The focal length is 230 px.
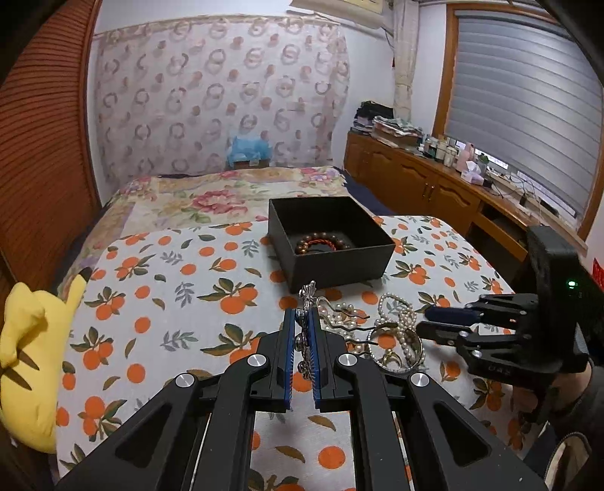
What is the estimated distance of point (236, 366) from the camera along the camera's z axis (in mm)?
74

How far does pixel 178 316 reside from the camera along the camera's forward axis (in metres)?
0.22

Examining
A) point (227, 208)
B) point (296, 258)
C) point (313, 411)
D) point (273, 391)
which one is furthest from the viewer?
point (227, 208)

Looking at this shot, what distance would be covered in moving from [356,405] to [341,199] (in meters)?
0.32

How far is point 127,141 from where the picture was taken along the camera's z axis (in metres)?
1.39

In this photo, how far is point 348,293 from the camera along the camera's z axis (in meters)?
0.27

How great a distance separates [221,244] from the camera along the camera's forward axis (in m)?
0.32

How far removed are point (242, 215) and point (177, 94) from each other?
1449 mm

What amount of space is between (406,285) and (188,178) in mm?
1352

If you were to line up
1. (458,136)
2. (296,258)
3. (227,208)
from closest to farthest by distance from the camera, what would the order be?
1. (296,258)
2. (227,208)
3. (458,136)

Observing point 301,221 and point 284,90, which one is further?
point 284,90

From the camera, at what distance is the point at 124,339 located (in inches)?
7.05

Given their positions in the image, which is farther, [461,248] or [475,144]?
[475,144]

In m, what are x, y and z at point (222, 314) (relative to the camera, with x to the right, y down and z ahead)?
(-0.083, 0.059, 0.228)

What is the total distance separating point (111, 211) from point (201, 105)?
125.4cm

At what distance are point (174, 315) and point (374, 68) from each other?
2.61 meters

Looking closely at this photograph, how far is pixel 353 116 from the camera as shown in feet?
6.60

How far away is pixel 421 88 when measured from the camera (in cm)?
151.9

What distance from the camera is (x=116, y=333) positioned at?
18.1 centimetres

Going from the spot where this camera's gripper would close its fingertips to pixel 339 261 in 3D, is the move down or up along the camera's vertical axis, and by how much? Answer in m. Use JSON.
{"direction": "up", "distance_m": 0.031}

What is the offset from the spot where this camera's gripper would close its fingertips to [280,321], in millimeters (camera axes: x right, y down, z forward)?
(-21, 31, 102)

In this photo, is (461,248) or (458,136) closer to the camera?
(461,248)

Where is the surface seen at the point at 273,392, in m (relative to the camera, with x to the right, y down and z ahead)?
(-0.009, 0.045, 0.067)

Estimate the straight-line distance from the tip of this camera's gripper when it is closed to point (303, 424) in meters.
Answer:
0.10

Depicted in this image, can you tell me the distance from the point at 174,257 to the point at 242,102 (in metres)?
1.92

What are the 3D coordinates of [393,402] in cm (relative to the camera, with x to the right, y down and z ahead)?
(3.1, 4.9, 6.3)

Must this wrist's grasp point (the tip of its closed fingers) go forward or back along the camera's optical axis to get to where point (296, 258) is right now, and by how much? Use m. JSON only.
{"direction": "forward", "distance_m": 0.095}
